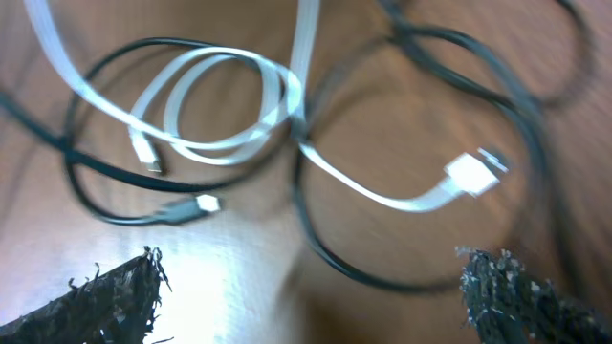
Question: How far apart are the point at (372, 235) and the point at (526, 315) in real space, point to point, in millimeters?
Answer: 87

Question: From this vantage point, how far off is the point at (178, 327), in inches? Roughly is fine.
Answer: 6

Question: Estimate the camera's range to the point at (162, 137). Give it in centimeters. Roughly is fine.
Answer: 19

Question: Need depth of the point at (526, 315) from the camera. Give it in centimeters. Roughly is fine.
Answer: 7

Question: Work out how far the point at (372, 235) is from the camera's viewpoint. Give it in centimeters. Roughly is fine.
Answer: 16

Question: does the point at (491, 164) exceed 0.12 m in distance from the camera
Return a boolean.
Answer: True

